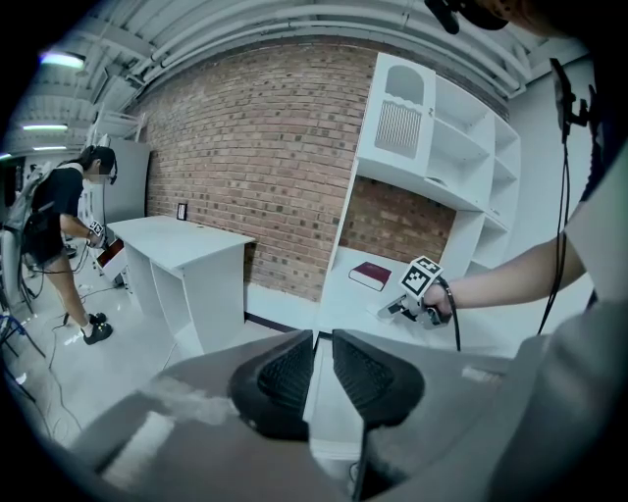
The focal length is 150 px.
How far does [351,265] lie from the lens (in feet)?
2.712

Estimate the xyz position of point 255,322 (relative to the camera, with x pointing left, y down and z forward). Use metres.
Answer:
(0.526, 0.589, 1.159)

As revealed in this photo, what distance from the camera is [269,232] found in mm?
1000

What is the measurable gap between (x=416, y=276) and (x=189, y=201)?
160.3cm

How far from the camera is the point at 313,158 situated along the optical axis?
826 millimetres

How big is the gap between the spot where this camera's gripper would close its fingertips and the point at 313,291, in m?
0.994

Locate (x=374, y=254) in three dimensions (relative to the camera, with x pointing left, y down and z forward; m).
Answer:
(-0.380, 0.003, 0.938)

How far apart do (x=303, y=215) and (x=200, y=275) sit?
0.674 metres

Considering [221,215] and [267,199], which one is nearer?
[267,199]

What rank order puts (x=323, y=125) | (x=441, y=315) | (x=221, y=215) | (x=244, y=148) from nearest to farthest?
(x=441, y=315), (x=323, y=125), (x=244, y=148), (x=221, y=215)

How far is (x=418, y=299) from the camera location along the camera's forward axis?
0.283 meters

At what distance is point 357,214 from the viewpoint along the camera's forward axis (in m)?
0.884

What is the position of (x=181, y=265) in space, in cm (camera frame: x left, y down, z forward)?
(53.6, 4.5, 46.5)

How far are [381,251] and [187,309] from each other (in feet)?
4.632

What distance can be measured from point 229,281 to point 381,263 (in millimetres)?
936

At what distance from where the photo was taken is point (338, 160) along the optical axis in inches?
31.93

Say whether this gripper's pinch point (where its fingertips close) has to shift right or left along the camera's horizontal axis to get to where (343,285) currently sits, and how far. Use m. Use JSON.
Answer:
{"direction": "right", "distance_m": 0.102}

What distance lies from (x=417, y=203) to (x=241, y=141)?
4.156 feet

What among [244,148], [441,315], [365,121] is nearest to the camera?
[441,315]

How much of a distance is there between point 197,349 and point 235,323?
0.332 m

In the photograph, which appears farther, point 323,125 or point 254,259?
point 254,259

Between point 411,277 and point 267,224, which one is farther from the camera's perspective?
point 267,224

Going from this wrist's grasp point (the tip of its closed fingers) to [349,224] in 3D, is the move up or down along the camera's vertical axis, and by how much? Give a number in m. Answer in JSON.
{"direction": "up", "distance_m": 0.242}

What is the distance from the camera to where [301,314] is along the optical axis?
110.2cm

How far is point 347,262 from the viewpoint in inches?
34.02

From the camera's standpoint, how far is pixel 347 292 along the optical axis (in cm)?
53.7

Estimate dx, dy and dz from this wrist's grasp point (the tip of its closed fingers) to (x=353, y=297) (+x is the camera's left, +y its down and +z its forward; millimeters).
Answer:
(-125, 103, 400)
